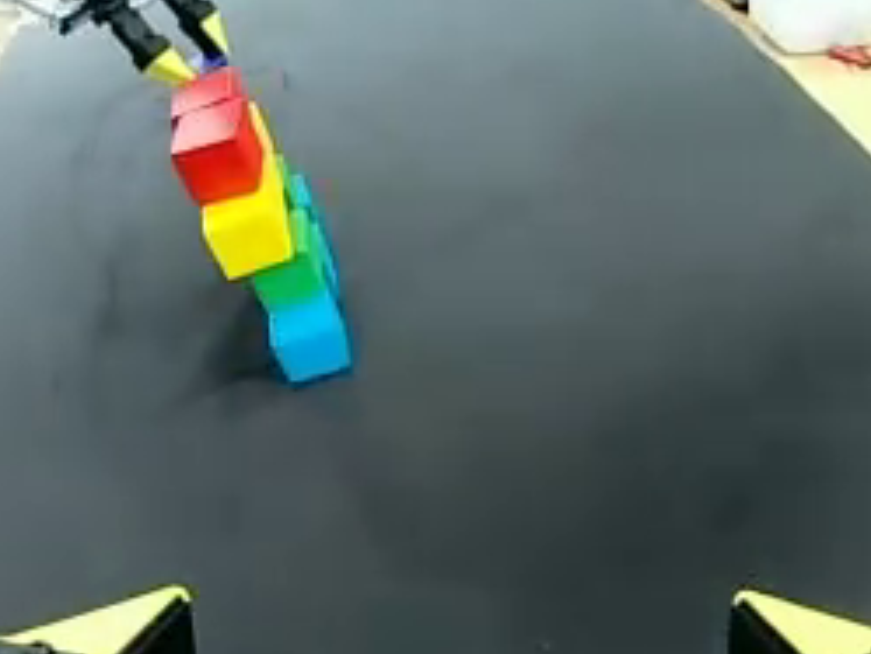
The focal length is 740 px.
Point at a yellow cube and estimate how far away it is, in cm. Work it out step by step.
Pixel: (250, 229)
Edge pixels: (204, 236), (284, 209)
Size in the image = √((284 − 204)² + (236 − 209)²) = 84 px
Physical size ≈ 3.6 cm
Depth = focal length × physical size ÷ size in the image = 740 × 3.6 ÷ 84 = 31.7 cm
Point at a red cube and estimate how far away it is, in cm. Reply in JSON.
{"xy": [218, 145], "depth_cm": 27.9}
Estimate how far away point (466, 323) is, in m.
0.358
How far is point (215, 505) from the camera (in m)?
0.311
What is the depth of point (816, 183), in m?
0.391
